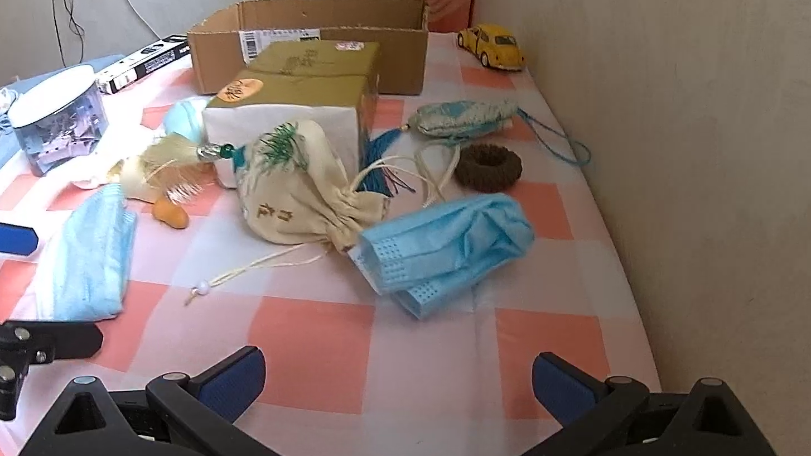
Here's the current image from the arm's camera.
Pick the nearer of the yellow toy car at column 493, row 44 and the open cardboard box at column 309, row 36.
open cardboard box
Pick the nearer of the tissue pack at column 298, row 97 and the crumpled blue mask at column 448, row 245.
crumpled blue mask
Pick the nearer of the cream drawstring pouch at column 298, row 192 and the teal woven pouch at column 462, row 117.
cream drawstring pouch
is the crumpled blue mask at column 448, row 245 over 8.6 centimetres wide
no
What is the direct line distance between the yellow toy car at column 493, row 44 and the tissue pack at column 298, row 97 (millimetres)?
298
